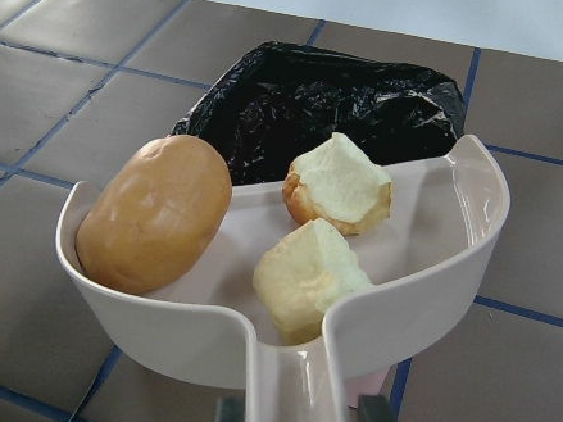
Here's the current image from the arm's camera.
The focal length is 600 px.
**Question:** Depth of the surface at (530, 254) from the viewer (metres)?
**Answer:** 0.607 meters

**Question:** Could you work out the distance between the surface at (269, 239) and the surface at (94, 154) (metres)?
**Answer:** 0.500 meters

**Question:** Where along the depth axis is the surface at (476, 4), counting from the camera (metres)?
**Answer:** 1.174 meters

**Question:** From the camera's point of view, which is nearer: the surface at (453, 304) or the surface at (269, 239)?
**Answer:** the surface at (453, 304)

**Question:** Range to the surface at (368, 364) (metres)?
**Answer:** 0.207 meters

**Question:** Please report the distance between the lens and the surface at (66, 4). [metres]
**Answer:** 0.988 meters

